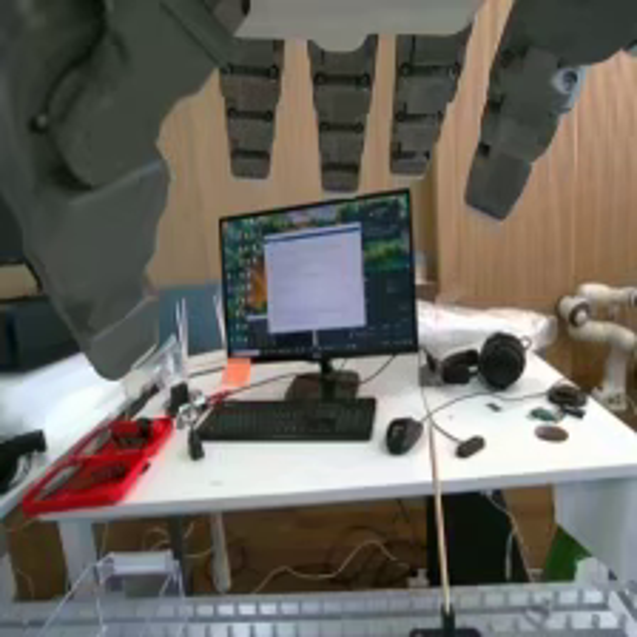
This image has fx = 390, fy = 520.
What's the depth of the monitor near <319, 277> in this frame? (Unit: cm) 106.9 centimeters
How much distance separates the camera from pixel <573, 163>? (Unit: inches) 94.4 inches
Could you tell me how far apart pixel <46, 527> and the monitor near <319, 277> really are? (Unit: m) 1.994 meters
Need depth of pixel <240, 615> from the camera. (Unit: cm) 43.1 centimeters
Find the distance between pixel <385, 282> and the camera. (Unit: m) 1.028 meters
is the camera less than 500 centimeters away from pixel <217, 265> Yes
